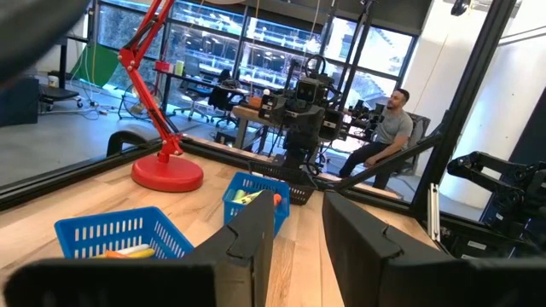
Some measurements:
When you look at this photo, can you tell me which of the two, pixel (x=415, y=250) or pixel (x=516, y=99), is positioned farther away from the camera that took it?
pixel (x=516, y=99)
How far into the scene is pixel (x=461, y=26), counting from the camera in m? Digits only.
3.54
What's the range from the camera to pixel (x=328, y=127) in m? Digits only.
0.59
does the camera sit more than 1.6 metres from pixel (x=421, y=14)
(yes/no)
yes
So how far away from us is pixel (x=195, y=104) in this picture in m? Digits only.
4.03
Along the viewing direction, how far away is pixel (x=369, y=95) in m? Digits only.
3.91
